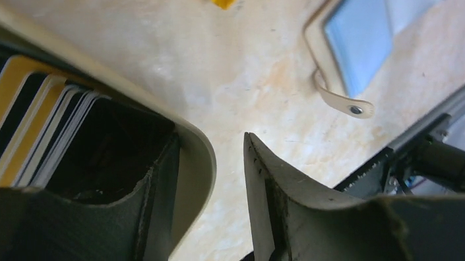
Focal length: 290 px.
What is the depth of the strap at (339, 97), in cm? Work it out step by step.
Real span: about 4.8 cm
Endpoints: (314, 81), (370, 117)
Span in the image = sqrt((370 - 314)^2 + (117 - 81)^2) = 67 px
Distance from the camera = focal length * real span / span in the image = 290 * 4.8 / 67 = 20.8 cm
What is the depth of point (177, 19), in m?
0.141
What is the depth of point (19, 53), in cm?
9.9
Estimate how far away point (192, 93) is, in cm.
16.4
